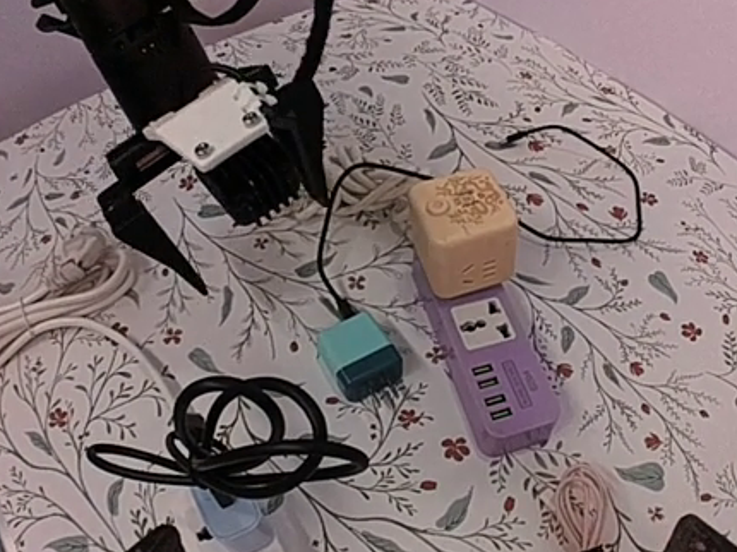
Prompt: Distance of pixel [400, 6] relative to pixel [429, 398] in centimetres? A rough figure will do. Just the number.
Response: 56

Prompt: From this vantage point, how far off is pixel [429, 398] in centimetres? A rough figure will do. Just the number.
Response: 37

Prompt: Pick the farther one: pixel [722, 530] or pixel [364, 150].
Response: pixel [364, 150]

